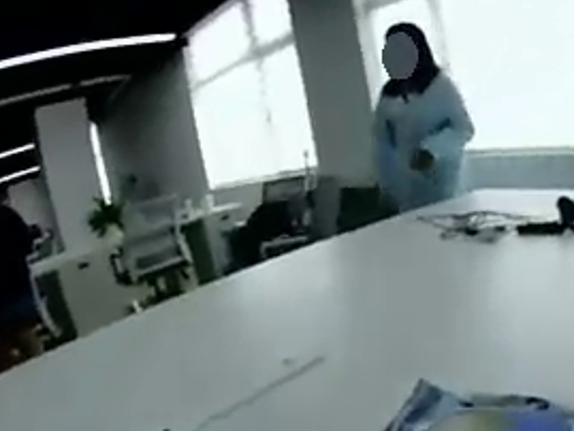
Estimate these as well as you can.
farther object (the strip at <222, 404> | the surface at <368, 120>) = surface at <368, 120>
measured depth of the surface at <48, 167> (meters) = 5.06
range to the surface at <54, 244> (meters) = 5.06
